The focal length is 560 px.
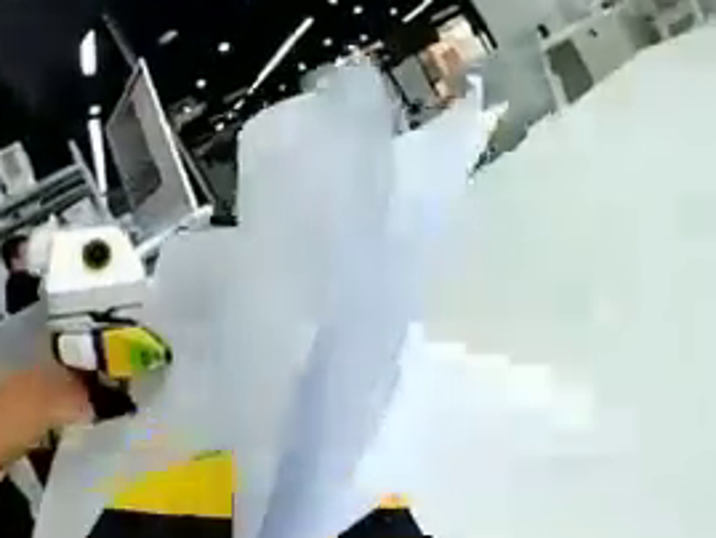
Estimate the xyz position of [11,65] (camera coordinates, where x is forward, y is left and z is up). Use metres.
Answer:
(0.920, 0.693, 0.407)

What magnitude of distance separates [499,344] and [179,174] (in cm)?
61.6

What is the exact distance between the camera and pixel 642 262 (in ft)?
0.986

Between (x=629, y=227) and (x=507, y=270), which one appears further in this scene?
(x=507, y=270)

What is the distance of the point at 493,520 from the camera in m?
0.187

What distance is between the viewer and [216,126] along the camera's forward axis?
5328 mm

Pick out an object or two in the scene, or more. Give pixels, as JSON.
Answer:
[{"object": "papers", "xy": [334, 275]}]

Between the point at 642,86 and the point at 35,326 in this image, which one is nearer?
the point at 642,86

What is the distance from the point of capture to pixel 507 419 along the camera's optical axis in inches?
9.54

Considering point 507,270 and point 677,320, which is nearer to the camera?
point 677,320

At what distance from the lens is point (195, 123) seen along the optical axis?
534.1cm

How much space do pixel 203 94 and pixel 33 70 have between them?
15.199 feet

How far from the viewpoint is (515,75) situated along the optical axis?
2426mm

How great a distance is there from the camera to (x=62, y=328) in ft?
1.145

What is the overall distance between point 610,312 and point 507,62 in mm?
2479

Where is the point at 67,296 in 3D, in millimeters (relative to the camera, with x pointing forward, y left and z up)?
(355, 202, -24)

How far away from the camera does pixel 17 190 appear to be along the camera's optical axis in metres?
4.305

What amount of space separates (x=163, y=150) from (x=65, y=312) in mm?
511
